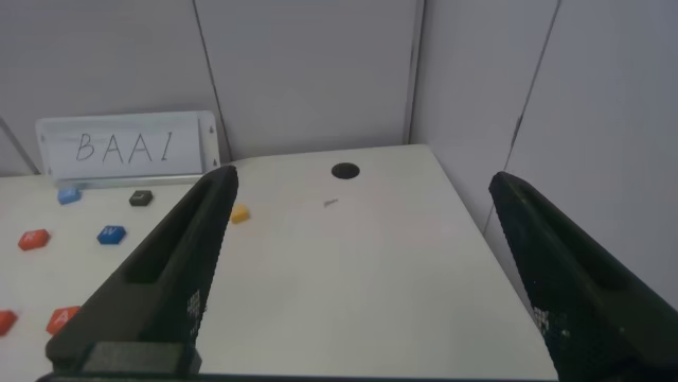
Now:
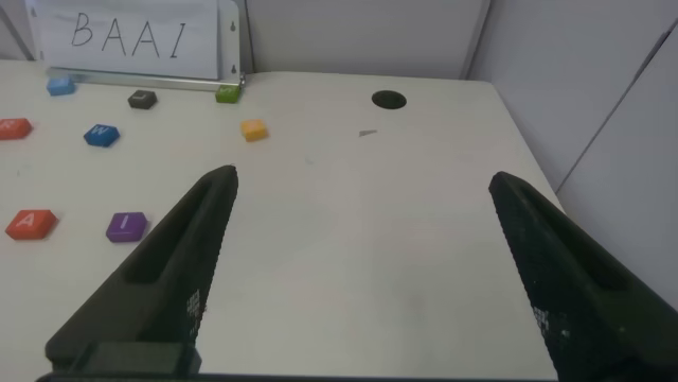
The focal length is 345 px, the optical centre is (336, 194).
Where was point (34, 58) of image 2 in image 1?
[41, 173]
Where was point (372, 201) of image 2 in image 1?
[339, 260]
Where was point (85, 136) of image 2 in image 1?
[97, 237]
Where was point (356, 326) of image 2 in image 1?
[335, 363]
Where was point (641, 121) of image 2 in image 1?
[521, 177]
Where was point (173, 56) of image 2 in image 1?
[163, 159]
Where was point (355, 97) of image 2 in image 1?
[317, 172]
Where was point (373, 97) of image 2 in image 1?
[332, 170]
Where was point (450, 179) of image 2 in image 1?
[399, 233]
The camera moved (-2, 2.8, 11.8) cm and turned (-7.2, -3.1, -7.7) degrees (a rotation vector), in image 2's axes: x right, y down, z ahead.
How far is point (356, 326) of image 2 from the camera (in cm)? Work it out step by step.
Same point in image 1: (335, 363)
Lens distortion: small
With the camera's turn undone = (335, 363) rotated by (7.2, 3.1, 7.7) degrees = (335, 312)
Parallax in x = 335 − 356 = -21 px
Pixels from centre = 335 − 336 = -1 px
Depth = (focal length × move right − pixels from centre × move ahead) / parallax = (345 × (-2) − (-1) × 11.8) / (-21) = (-690 − (-11.8)) / (-21) = -678.2 / (-21) = 32.3 cm
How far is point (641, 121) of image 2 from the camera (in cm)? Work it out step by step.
Same point in image 1: (521, 177)
Lens distortion: small
With the camera's turn undone = (521, 177) rotated by (7.2, 3.1, 7.7) degrees = (551, 159)
Parallax in x = 551 − 641 = -90 px
Pixels from centre = 551 − 336 = 215 px
Depth = (focal length × move right − pixels from centre × move ahead) / parallax = (345 × (-2) − 215 × 11.8) / (-90) = (-690 − 2537) / (-90) = -3227 / (-90) = 35.9 cm
